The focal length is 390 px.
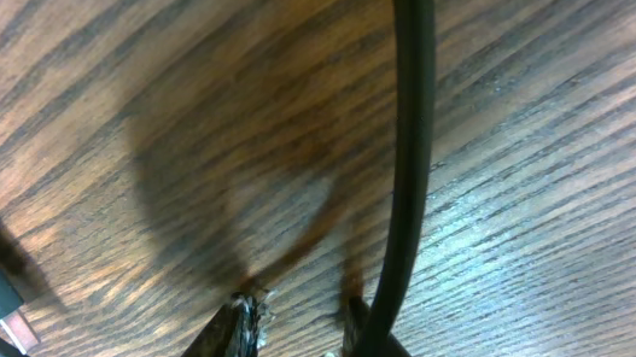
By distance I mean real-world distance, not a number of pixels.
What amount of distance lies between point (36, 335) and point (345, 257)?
0.098 m

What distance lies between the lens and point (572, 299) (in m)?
0.090

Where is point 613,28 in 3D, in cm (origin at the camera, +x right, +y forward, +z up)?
(4.3, 5.8, 2.2)

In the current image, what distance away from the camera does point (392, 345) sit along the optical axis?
7.0 cm

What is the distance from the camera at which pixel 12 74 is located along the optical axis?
0.222 feet

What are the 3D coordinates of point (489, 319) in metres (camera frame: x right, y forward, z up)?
(0.041, 0.096, -0.034)

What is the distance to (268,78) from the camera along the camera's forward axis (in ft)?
0.215

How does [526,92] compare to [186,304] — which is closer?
[526,92]

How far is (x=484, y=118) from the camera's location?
0.067 meters

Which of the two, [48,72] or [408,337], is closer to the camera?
[48,72]

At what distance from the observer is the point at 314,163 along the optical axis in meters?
0.074

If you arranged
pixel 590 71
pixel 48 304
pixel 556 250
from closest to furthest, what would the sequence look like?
pixel 590 71 → pixel 556 250 → pixel 48 304

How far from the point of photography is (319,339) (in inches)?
4.13

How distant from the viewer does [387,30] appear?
2.38 inches

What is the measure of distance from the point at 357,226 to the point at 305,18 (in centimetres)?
4.2

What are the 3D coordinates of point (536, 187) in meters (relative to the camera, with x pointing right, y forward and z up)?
(0.041, 0.074, -0.002)

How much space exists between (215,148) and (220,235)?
22 mm

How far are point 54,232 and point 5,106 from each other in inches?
1.25

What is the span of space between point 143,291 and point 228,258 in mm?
28

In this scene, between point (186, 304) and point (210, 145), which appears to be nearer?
point (210, 145)

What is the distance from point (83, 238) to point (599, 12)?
0.354 feet

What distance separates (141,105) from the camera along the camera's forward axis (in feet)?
0.229

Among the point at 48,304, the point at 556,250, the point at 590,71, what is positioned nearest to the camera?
the point at 590,71
